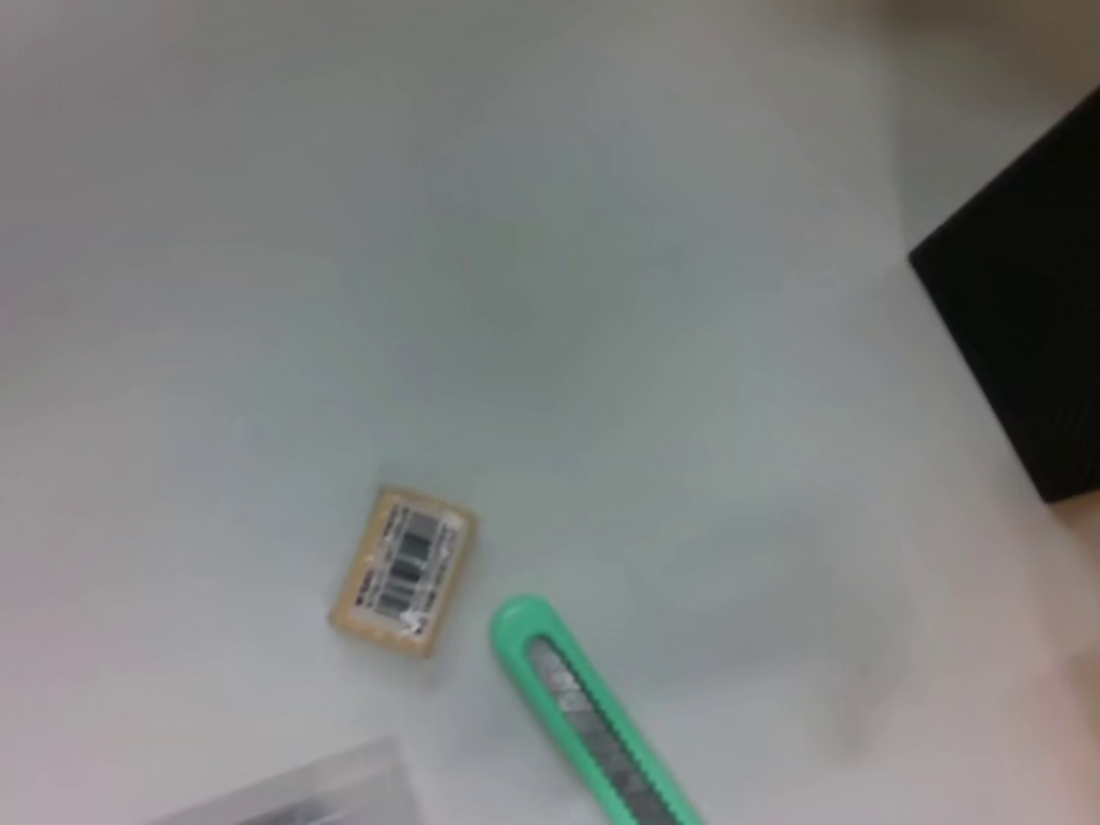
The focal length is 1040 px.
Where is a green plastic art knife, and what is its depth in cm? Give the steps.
Location: (543, 660)
Edges: (557, 745), (617, 702)
Size in the image = √((617 − 557)² + (745 − 702)²) = 74 px
Physical size ≈ 1.6 cm
Distance from the camera = focal length × physical size / size in the image = 1040 × 1.6 / 74 = 22.5 cm
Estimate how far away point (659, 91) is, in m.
0.267
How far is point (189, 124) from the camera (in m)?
0.251
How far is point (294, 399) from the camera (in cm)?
23.7
